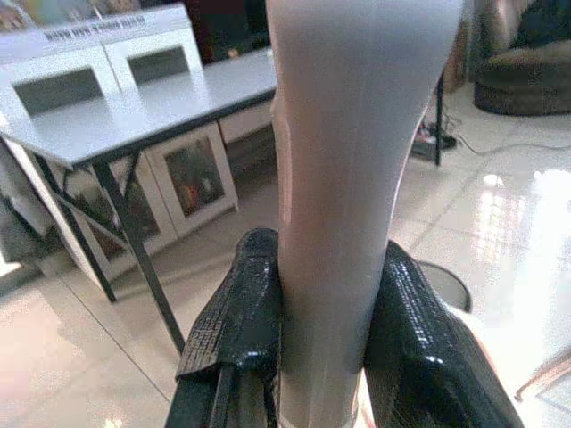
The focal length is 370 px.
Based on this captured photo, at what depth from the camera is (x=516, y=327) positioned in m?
0.91

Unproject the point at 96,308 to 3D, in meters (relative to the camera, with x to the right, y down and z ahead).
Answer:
(-0.656, 0.321, 1.237)

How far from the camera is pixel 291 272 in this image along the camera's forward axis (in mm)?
68

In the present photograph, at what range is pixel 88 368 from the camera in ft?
3.36

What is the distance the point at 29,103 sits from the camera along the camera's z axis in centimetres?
106.5

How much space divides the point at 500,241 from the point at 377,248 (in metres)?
1.30

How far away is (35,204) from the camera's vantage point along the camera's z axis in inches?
52.25

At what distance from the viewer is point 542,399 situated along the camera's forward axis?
760 millimetres

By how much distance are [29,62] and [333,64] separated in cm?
130.4

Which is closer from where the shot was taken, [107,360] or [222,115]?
[222,115]

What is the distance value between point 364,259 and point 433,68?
3.9cm

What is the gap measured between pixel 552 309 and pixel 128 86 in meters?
1.42

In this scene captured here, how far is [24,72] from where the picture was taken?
1041 millimetres

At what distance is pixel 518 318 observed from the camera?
3.039 feet

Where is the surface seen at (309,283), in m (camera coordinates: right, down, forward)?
(0.004, 0.012, 0.066)

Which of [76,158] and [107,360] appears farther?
[107,360]

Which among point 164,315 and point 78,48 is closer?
point 164,315

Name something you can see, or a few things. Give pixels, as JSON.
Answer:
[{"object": "broom handle", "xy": [356, 134]}]
